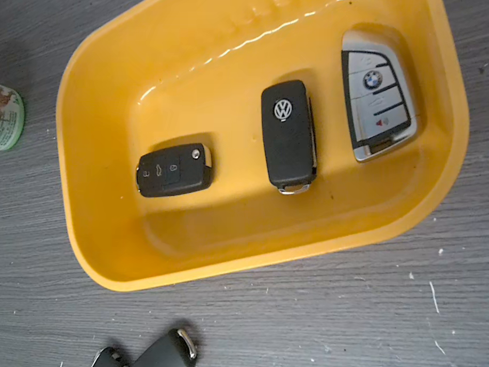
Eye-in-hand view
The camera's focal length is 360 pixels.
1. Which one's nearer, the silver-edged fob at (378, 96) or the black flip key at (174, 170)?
The silver-edged fob is nearer.
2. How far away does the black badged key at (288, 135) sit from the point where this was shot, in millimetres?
Roughly 231 mm.
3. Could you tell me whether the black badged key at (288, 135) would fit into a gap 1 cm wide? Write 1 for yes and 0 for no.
0
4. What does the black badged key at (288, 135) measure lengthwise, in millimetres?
It's about 66 mm long.
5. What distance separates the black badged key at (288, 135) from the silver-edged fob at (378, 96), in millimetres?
approx 58 mm
